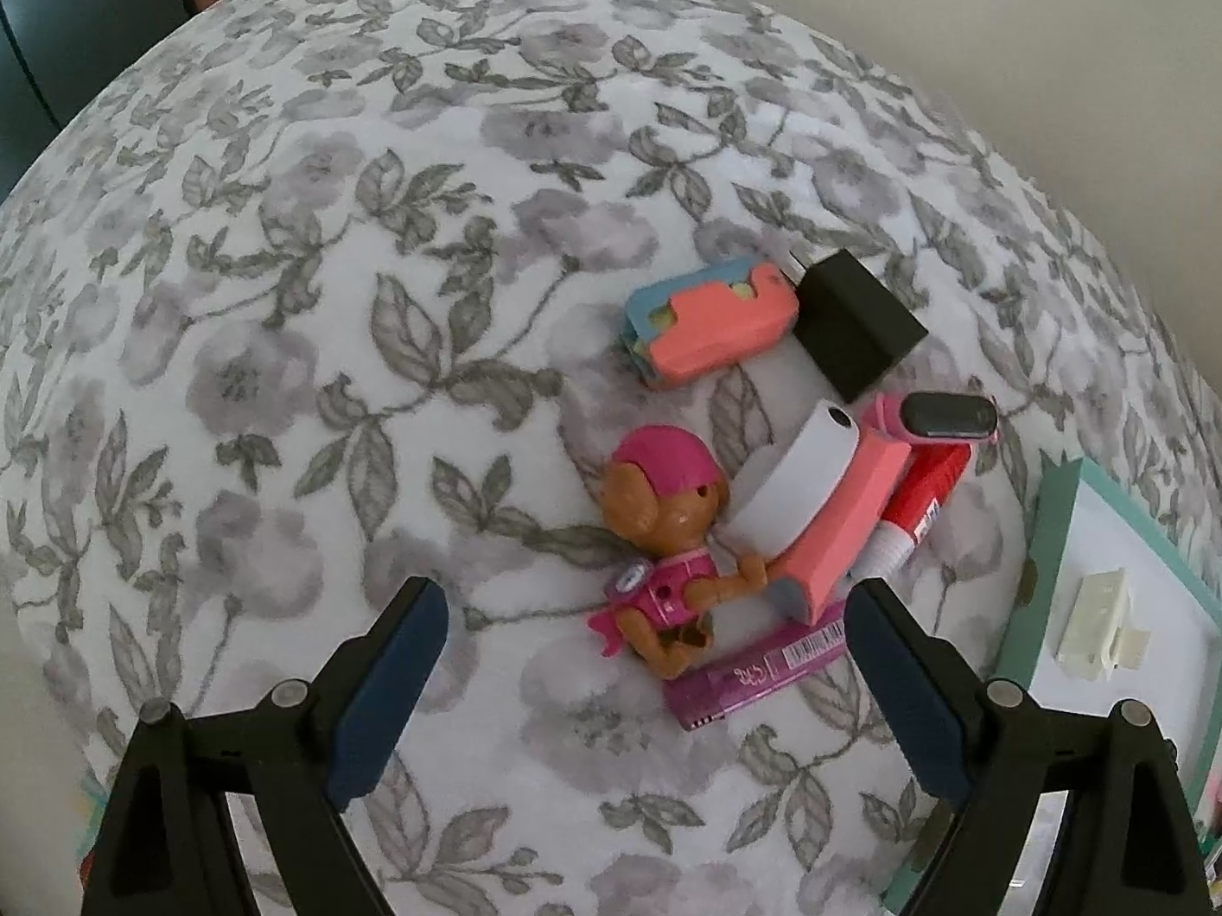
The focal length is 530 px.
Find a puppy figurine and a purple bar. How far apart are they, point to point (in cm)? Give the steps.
Puppy figurine: at (661, 482), depth ≈ 15.5 cm
Purple bar: at (796, 650), depth ≈ 16.8 cm
Gap in the image plane ≈ 7.7 cm
Depth gap = 16.8 − 15.5 = 1.3 cm
Total distance = √(gap in the image plane² + depth gap²) = √(7.7² + 1.3²) = 7.8 cm
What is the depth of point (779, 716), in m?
0.17
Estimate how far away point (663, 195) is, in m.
0.24
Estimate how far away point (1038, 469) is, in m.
0.22
